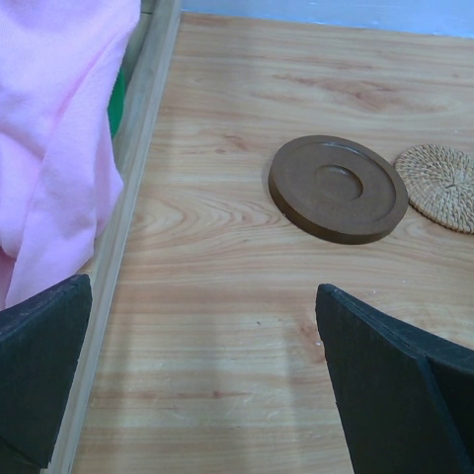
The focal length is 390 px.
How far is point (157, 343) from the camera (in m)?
0.226
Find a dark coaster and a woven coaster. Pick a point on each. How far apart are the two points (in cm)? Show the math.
Dark coaster: at (331, 185), depth ≈ 30.7 cm
Woven coaster: at (451, 190), depth ≈ 31.8 cm
Offset across the image ≈ 10.5 cm
Depth offset = 31.8 − 30.7 = 1.1 cm
Distance = √(offset across the image² + depth offset²) = √(10.5² + 1.1²) = 10.6 cm
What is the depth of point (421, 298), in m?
0.260
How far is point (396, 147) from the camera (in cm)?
35.4
